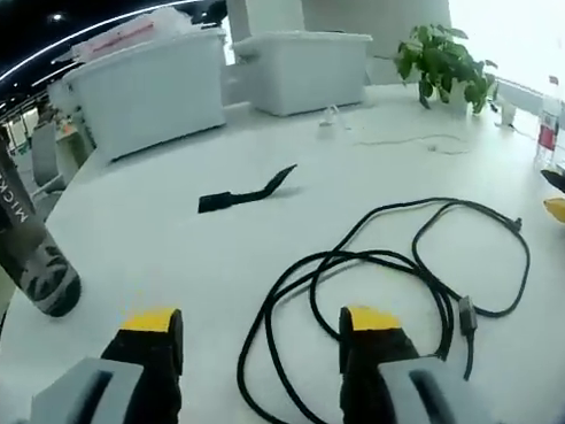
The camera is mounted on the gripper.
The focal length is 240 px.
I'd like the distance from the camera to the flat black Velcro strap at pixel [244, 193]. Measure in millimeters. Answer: The flat black Velcro strap at pixel [244, 193] sits about 331 millimeters away.
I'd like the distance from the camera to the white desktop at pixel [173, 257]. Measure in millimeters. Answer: The white desktop at pixel [173, 257] sits about 237 millimeters away.
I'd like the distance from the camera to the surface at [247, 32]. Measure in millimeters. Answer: The surface at [247, 32] sits about 2150 millimeters away.
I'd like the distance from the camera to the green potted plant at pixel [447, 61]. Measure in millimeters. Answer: The green potted plant at pixel [447, 61] sits about 546 millimeters away.
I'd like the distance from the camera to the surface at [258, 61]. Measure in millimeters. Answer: The surface at [258, 61] sits about 571 millimeters away.
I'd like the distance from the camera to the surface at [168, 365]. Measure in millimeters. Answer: The surface at [168, 365] sits about 63 millimeters away.
